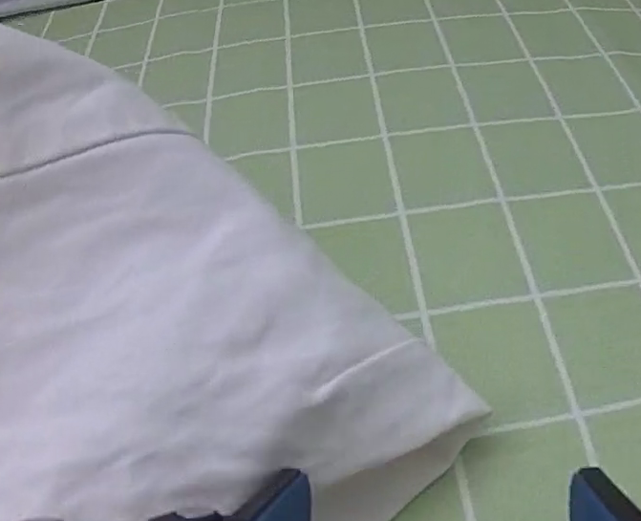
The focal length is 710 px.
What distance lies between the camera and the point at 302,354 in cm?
16.9

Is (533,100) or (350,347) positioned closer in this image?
(350,347)

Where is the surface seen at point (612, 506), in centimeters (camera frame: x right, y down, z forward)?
(4.3, 3.7, 9.6)

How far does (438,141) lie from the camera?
290 millimetres

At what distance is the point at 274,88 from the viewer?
1.079 ft

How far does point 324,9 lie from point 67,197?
247 millimetres

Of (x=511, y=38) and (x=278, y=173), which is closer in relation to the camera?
(x=278, y=173)

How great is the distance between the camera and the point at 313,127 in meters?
0.304

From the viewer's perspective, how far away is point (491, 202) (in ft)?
0.860

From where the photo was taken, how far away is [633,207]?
252 millimetres

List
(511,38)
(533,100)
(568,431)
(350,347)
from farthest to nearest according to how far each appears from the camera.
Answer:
(511,38)
(533,100)
(568,431)
(350,347)

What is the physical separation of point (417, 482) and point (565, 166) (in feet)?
0.482

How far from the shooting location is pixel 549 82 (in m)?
0.310

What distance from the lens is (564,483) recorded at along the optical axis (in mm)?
186

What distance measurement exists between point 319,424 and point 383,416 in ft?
0.066

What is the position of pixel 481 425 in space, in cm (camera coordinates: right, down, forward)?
(4.6, 4.8, 20.0)

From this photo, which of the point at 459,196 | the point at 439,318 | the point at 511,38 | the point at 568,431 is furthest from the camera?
the point at 511,38

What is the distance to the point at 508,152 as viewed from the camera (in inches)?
11.03

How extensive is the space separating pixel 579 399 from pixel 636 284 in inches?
2.07

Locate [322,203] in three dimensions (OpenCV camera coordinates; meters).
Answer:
(0.001, -0.022, 0.272)

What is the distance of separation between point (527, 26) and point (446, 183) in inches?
5.16

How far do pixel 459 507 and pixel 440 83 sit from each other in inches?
7.83

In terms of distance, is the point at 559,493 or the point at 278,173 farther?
the point at 278,173
